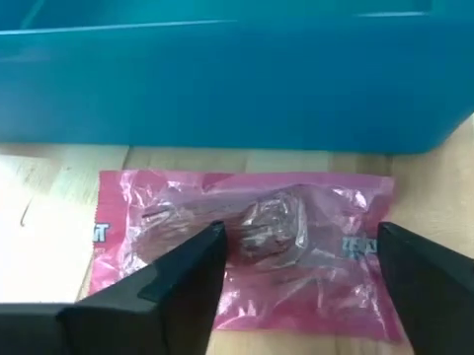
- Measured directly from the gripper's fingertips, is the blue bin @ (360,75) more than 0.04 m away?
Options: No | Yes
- Yes
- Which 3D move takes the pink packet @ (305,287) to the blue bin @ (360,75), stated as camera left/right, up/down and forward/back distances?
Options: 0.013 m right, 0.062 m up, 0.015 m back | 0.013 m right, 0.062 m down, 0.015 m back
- 0.013 m right, 0.062 m up, 0.015 m back
